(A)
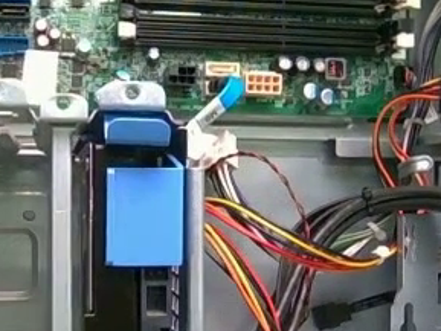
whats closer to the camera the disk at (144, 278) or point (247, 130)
the disk at (144, 278)
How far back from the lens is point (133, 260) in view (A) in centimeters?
about 15.8cm
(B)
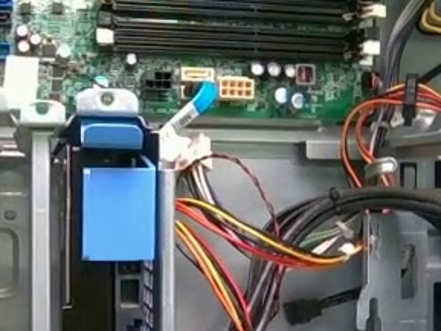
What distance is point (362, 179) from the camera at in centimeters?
about 35.8cm
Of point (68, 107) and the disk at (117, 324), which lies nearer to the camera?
the disk at (117, 324)
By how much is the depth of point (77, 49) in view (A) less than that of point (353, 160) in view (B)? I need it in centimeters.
6.5cm
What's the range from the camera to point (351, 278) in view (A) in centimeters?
about 34.6cm
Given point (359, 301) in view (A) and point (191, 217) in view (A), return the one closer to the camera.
point (191, 217) in view (A)
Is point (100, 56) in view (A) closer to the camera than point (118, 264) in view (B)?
no
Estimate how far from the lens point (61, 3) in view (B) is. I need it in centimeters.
about 30.6cm
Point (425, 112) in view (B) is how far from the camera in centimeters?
about 32.9cm
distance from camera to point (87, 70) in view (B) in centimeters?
about 30.8cm
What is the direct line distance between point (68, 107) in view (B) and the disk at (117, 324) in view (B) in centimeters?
about 15.9cm
